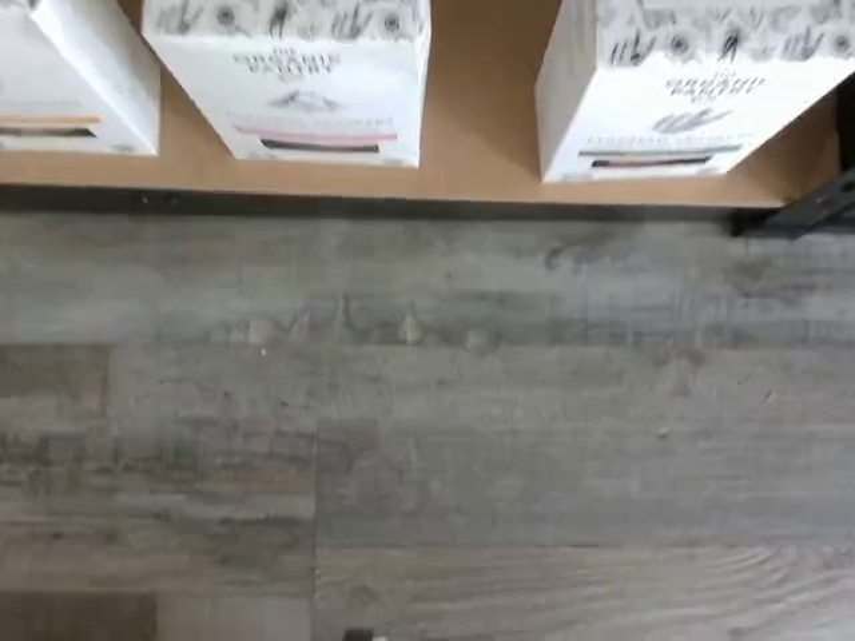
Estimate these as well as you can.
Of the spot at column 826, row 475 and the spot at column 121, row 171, the spot at column 826, row 475 is lower.
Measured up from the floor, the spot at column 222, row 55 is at 9.2 inches.
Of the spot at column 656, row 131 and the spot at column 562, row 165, the spot at column 562, row 165 is lower.
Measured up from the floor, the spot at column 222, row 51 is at 9.4 inches.
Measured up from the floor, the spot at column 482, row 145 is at 2.8 inches.
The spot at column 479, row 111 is 2.8 inches above the floor.
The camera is 23.0 inches above the floor.
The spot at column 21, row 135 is 4.1 inches above the floor.
